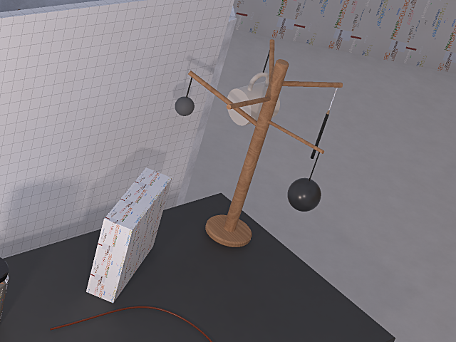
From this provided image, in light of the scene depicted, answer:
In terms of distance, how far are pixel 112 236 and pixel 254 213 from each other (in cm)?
176.4

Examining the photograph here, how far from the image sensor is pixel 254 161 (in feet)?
7.173

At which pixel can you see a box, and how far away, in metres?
[128, 234], 1.924 metres

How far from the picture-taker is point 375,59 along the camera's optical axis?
504.9 centimetres

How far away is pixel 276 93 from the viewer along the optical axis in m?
2.104

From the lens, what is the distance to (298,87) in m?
4.580

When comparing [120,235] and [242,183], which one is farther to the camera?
[242,183]

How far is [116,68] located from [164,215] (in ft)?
1.126

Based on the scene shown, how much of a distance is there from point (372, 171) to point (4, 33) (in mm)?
2441

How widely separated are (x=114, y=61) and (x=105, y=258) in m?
0.416

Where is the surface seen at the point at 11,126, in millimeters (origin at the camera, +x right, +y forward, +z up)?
(-411, 2042, 85)

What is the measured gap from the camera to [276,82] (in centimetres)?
209.0

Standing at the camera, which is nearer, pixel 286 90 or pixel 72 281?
pixel 72 281

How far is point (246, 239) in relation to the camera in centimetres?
227.1

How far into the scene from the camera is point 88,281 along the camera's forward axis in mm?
2000

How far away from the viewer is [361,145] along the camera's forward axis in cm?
429.0

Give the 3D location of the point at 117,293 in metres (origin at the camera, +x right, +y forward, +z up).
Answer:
(-0.207, 2.006, -0.228)

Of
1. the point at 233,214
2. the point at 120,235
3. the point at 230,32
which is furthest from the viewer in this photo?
the point at 230,32
